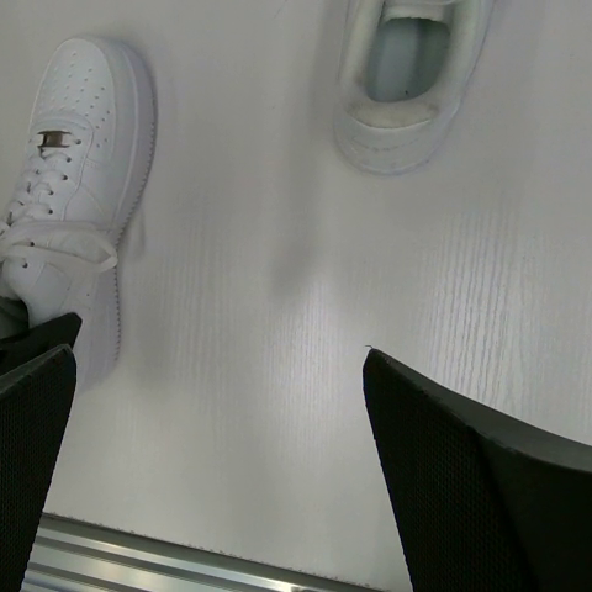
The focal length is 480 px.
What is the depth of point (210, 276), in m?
0.383
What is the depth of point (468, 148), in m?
0.322
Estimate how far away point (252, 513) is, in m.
0.398
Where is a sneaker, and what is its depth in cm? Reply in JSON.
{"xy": [47, 264], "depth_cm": 31.7}
